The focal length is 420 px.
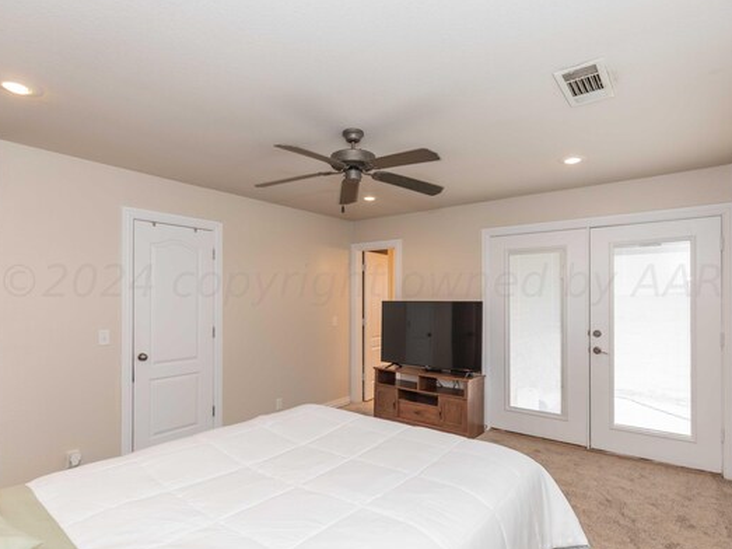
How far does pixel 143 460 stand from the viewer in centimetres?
185

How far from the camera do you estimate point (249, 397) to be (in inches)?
170

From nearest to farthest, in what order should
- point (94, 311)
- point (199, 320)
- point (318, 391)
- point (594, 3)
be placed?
point (594, 3) < point (94, 311) < point (199, 320) < point (318, 391)

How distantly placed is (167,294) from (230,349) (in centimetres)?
83

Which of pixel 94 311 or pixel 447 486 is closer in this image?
pixel 447 486

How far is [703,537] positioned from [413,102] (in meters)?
3.01

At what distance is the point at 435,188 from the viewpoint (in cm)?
277

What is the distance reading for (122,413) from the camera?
337cm

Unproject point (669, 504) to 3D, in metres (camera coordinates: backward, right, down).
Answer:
(-2.85, 2.05, 1.56)

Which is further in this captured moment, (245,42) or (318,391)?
(318,391)

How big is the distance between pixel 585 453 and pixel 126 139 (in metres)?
4.46

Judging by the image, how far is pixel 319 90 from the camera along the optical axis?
2.12 metres

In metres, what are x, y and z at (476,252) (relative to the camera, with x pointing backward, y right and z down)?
(-4.62, 1.20, -0.23)

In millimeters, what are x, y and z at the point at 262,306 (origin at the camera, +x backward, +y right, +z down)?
(-4508, -1109, 341)

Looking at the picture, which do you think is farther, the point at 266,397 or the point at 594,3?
the point at 266,397

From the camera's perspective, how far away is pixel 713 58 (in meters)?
1.84

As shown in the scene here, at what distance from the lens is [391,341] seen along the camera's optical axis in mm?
4832

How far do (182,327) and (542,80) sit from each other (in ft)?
11.0

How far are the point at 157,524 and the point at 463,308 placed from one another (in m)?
3.51

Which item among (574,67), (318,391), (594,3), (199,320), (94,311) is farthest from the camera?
(318,391)

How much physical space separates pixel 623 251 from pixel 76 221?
14.8 feet

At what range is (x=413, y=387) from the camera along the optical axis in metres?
4.62

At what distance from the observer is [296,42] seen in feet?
5.66
